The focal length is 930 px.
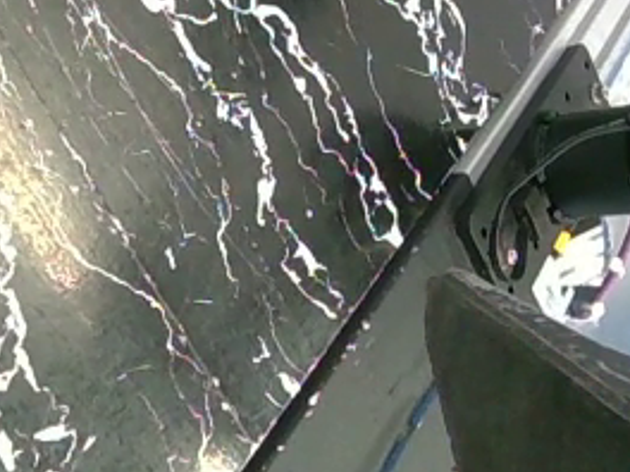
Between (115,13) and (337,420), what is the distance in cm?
20.9

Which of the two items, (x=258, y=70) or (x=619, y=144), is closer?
(x=258, y=70)

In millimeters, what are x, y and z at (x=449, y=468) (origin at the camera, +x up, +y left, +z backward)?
(-118, -66, -500)

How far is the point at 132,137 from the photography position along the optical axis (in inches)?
13.96

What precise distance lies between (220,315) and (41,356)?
0.287 ft

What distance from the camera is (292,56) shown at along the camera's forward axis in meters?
0.429

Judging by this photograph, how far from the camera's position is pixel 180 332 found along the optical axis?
0.368 meters

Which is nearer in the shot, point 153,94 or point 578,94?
point 153,94

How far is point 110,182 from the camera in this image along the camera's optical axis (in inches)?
13.59

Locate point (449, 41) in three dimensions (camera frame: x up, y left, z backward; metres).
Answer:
(0.110, -0.074, -0.532)

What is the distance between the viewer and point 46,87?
0.325 metres

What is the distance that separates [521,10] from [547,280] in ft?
0.551

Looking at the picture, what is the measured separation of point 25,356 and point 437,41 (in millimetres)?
307

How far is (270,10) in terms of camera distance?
420mm

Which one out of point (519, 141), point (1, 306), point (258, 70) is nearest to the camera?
point (1, 306)

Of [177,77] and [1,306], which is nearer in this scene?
[1,306]

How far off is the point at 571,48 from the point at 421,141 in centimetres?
18.2

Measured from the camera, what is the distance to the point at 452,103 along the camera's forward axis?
53.0 centimetres

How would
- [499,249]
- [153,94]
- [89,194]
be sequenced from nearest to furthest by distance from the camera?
[89,194] < [153,94] < [499,249]

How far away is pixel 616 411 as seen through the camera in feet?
0.315

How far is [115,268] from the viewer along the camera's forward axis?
1.133ft

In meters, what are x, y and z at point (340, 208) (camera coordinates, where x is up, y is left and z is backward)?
(0.013, -0.011, -0.449)

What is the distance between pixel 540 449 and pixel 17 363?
0.773ft
